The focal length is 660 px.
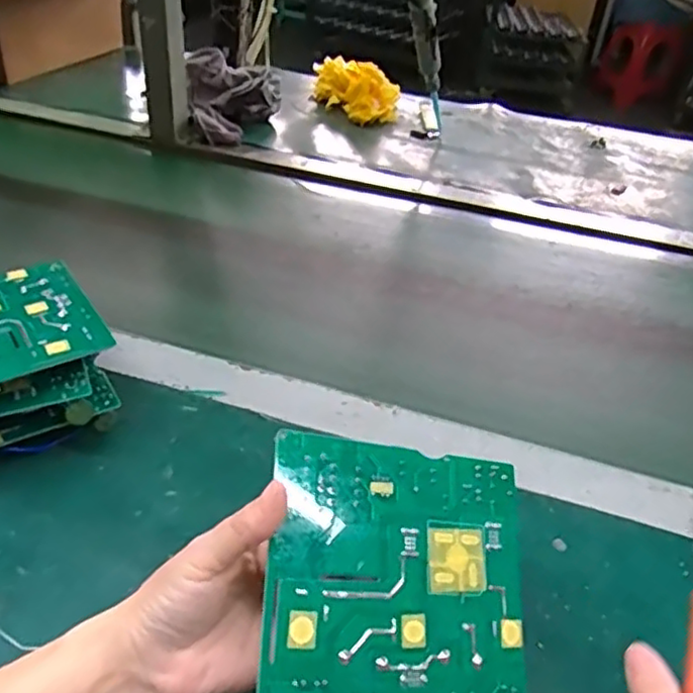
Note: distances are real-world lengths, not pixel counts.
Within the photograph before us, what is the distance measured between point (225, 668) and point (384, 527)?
9.1 cm

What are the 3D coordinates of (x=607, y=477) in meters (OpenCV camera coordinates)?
(0.185, 0.092, 0.464)

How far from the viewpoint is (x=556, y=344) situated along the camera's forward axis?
0.604m

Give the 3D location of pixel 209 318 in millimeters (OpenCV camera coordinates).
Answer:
(-124, -25, 593)

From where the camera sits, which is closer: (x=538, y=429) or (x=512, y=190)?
(x=538, y=429)

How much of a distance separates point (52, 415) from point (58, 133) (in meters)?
0.627

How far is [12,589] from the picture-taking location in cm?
36.0

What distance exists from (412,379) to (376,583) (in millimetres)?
260

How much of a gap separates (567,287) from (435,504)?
432 mm

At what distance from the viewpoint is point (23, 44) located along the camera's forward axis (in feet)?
3.489

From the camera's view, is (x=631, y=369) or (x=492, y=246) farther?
(x=492, y=246)

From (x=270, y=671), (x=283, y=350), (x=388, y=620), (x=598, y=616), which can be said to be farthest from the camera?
(x=283, y=350)

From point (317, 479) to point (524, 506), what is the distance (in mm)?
198

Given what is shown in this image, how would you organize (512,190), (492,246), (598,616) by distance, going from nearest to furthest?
1. (598,616)
2. (492,246)
3. (512,190)

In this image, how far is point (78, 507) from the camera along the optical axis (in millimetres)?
407

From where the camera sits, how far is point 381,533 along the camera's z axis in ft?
0.978

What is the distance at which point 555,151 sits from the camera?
994 millimetres

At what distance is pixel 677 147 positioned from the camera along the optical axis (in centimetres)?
105.4

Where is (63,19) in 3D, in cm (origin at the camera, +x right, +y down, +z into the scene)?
(-48.1, -55.5, 111.6)

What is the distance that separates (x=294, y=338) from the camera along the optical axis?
571 millimetres

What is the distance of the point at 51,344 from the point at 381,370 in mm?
252

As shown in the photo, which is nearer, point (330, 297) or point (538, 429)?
point (538, 429)

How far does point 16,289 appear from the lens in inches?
18.28
